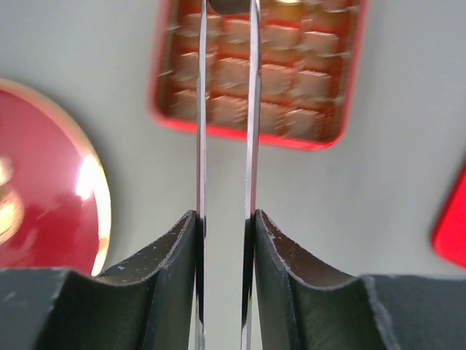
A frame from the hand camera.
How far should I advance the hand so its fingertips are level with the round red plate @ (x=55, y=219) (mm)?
92

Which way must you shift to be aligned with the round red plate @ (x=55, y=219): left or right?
left

